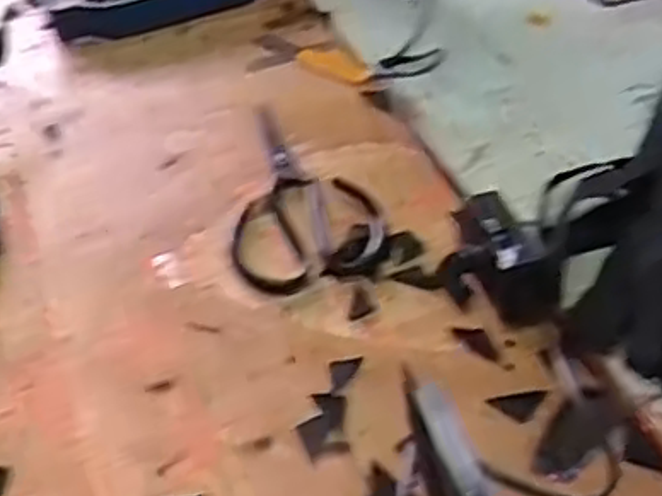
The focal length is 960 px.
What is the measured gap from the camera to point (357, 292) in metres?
0.618

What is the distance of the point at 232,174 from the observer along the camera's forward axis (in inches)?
27.08

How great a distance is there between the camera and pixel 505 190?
0.654 m

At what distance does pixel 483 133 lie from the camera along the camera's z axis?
700 mm

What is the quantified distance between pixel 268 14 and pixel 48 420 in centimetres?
41.0

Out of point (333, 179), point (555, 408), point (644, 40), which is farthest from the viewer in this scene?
point (644, 40)

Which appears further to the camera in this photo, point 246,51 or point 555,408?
point 246,51

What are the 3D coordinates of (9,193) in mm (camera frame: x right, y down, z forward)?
(-233, -40, 688)

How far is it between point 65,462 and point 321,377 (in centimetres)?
15.4

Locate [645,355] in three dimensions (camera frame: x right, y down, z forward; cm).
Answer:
(17.5, 6.0, 54.4)

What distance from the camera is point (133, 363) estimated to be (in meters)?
0.583

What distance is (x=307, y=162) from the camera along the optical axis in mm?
696

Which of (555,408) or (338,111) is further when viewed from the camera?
(338,111)

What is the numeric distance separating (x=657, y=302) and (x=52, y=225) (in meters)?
0.399

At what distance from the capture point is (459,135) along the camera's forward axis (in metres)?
0.697

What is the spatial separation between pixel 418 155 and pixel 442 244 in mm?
84

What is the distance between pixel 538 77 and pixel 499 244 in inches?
8.45

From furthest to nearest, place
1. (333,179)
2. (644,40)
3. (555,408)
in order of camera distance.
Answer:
(644,40), (333,179), (555,408)

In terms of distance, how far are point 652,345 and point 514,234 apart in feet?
0.330

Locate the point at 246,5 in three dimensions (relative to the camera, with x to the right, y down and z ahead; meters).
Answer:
(-0.074, -0.211, 0.827)

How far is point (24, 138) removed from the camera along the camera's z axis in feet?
2.367

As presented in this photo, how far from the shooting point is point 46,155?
712 mm

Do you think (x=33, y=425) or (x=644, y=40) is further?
(x=644, y=40)
